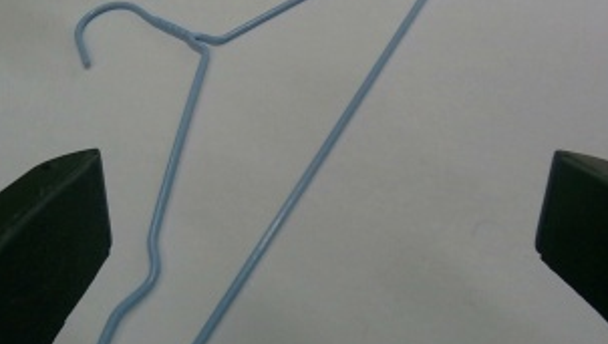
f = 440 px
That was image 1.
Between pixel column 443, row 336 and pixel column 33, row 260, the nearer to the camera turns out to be pixel column 33, row 260.
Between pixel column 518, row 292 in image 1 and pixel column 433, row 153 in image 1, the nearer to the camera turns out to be pixel column 518, row 292 in image 1.
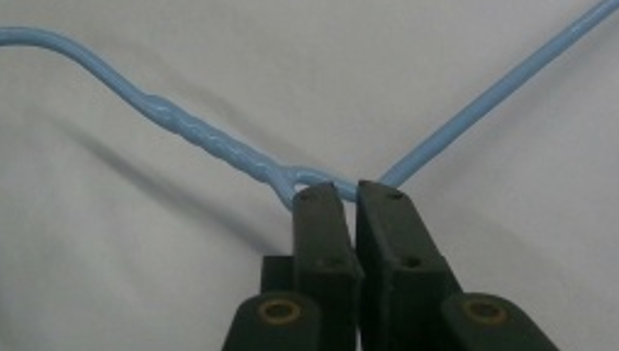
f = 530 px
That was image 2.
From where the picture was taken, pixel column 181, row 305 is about 13.2 cm away.
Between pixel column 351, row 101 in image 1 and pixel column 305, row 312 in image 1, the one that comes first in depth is pixel column 305, row 312 in image 1.
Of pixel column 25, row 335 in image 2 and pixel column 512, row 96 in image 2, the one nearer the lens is pixel column 25, row 335 in image 2.
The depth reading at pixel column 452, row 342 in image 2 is 6.5 cm.
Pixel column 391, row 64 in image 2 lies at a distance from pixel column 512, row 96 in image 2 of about 3.6 cm.
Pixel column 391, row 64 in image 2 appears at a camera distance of 16.0 cm.
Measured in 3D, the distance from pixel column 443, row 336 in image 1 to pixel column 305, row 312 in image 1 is 6.0 cm.
